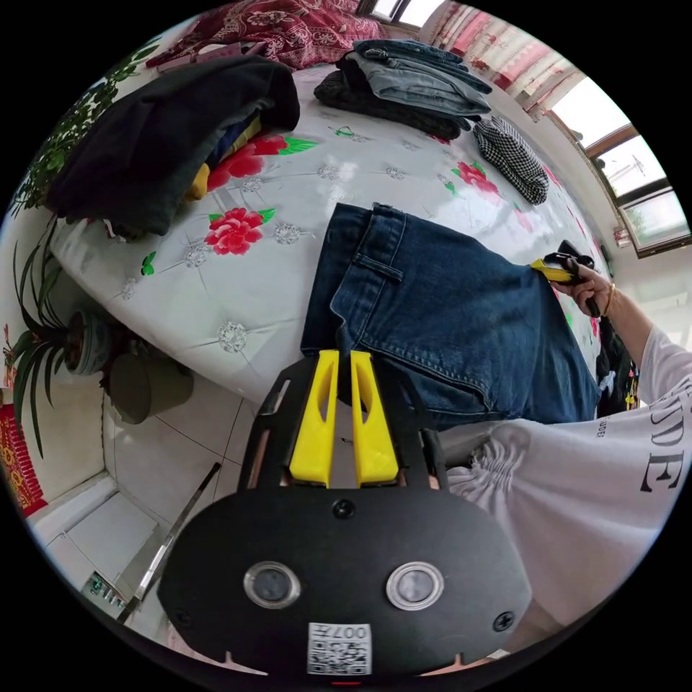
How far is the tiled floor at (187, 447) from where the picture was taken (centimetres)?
The camera is 100.6 cm from the tiled floor at (187, 447).
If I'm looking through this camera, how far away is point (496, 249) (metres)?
Looks like 0.348 m.
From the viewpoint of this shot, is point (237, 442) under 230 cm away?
Yes.
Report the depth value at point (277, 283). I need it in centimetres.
24.7 cm, roughly.
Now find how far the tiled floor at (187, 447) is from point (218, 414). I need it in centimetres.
Somewhere around 37.5 cm.
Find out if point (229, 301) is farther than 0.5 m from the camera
No.
